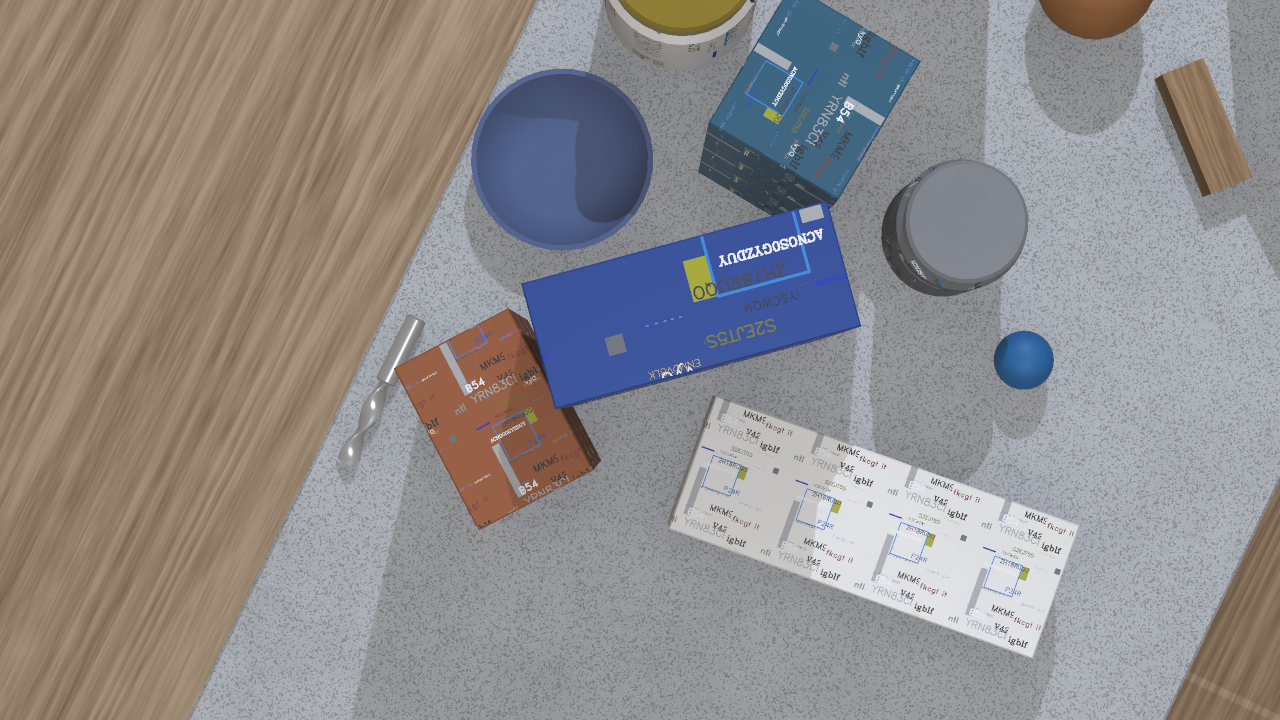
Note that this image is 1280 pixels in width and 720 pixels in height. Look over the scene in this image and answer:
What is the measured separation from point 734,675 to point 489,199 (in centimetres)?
30.5

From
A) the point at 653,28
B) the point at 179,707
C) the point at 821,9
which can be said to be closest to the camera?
the point at 821,9

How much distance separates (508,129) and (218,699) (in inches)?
14.43

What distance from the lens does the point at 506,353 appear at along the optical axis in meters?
1.012

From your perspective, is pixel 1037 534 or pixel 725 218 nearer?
pixel 1037 534

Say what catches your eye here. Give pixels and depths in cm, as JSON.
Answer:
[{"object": "box", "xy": [496, 418], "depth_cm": 101.1}, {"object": "block", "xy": [1203, 127], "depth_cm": 115.5}]

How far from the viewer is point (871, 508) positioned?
1103mm

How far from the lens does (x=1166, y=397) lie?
117.1 centimetres

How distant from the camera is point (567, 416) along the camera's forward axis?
1.039 metres

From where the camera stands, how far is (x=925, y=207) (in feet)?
3.528

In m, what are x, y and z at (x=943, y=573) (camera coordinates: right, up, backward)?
(0.164, -0.115, -1.102)

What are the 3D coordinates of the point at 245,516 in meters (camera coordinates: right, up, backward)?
(-0.366, -0.145, -1.895)

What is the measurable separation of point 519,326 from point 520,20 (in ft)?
3.022

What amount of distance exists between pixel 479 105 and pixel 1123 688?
948 millimetres

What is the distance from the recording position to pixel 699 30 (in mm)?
1068

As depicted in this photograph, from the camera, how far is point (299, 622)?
1.171 m

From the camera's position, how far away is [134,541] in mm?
1895

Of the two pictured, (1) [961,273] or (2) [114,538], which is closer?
(1) [961,273]
